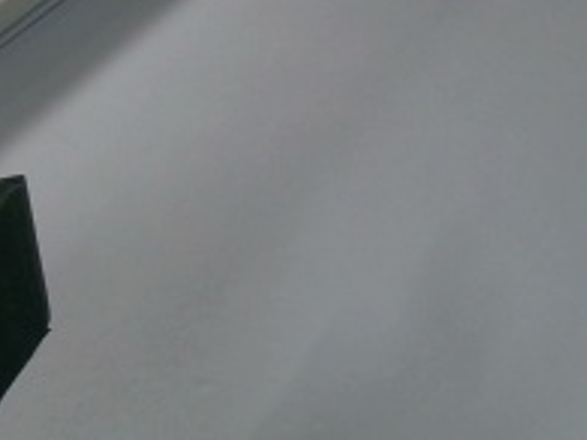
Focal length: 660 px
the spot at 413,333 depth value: 16.0cm.
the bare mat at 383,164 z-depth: 19.0cm.
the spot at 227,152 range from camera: 19.9cm.
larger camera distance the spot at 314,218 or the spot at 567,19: The spot at 567,19.
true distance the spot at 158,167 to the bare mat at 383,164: 6.8cm.
